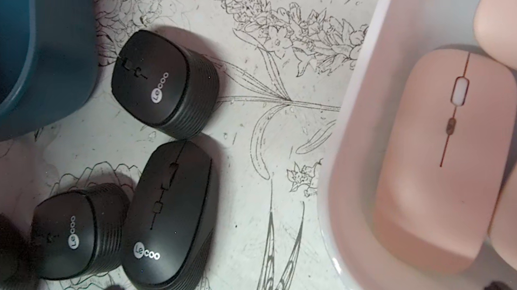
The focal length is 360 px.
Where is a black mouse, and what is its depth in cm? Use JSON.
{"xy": [170, 221], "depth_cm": 22.9}
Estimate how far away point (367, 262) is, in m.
0.17
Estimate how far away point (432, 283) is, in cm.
18.1
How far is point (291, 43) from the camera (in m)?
0.25
